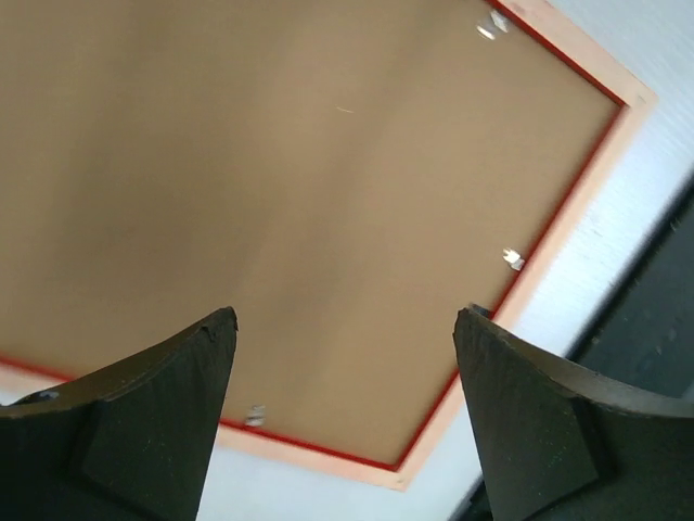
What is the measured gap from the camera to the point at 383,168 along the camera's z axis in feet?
0.855

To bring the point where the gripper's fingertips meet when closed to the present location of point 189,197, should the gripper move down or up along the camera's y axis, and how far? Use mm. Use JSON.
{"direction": "up", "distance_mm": 57}

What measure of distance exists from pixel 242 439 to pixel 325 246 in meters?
0.153

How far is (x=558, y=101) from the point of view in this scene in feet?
0.878

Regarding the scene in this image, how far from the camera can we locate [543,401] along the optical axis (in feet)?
0.263

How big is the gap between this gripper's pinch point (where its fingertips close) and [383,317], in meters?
0.150

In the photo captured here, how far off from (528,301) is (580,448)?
0.867 feet

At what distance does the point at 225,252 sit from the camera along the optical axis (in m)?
0.259

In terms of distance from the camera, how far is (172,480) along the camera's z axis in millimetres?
96

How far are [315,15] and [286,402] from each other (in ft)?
0.806

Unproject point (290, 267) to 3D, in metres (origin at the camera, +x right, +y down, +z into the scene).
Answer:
(-0.038, 0.000, 0.271)

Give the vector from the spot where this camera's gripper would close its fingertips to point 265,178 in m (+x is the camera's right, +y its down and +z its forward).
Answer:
(-0.048, -0.069, 0.099)

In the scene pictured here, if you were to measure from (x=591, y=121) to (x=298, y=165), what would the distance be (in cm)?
19.4

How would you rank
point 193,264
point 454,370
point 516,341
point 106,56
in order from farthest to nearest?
point 454,370, point 193,264, point 106,56, point 516,341

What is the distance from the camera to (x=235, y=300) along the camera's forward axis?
271mm

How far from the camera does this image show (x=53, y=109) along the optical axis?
21.6 cm

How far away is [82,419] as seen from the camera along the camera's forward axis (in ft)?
0.211

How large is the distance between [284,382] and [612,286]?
266mm

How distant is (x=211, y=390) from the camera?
0.123 metres

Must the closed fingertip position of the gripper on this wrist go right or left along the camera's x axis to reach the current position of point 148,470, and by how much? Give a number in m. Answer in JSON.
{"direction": "left", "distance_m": 0.039}

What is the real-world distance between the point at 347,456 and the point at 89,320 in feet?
0.687

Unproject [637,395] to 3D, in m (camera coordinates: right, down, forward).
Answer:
(0.051, 0.023, 0.074)

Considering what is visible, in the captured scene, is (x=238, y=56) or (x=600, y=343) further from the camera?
(x=600, y=343)

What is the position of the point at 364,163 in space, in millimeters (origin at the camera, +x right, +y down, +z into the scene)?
(9, -63, 257)

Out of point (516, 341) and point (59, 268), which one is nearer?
point (516, 341)

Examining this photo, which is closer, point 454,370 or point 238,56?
point 238,56

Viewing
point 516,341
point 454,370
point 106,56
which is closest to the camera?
point 516,341
